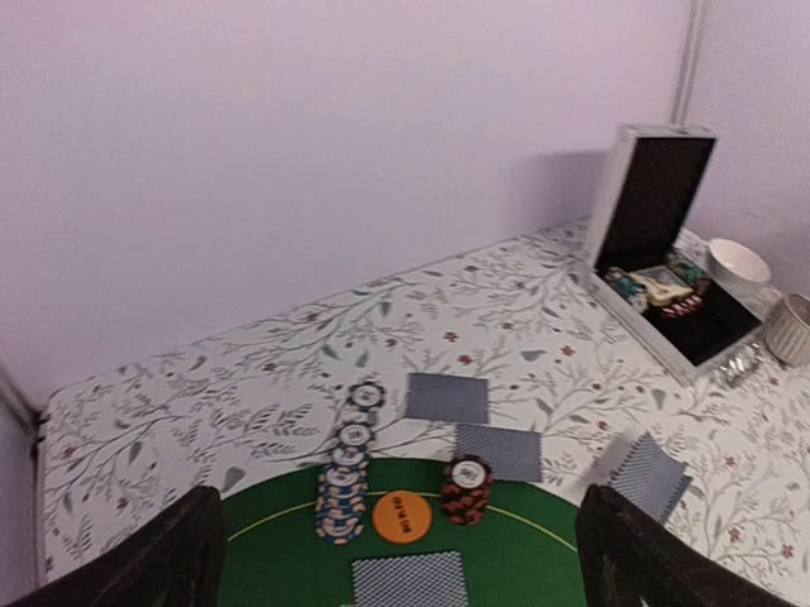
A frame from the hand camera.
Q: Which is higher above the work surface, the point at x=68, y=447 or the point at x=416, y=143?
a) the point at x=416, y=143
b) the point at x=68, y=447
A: a) the point at x=416, y=143
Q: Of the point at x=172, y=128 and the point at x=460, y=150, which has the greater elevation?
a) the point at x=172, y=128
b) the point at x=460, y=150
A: a) the point at x=172, y=128
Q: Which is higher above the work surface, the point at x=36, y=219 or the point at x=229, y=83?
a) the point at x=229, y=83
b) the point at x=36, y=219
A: a) the point at x=229, y=83
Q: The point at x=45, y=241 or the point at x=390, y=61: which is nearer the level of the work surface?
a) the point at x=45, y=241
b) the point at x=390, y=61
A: a) the point at x=45, y=241
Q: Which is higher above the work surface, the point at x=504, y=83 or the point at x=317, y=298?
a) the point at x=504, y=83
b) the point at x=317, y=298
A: a) the point at x=504, y=83
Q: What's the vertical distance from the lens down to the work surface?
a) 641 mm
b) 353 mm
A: b) 353 mm
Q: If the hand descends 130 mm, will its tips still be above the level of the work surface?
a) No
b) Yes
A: b) Yes
